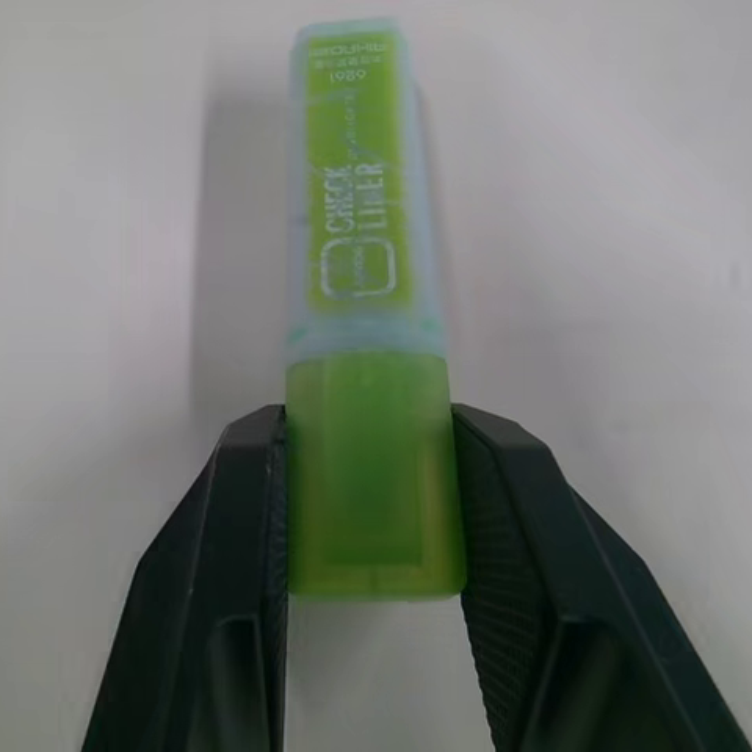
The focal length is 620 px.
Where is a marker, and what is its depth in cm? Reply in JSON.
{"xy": [373, 484], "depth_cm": 8.0}
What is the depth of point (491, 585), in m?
0.071
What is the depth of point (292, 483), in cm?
8.2
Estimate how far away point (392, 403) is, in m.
0.085
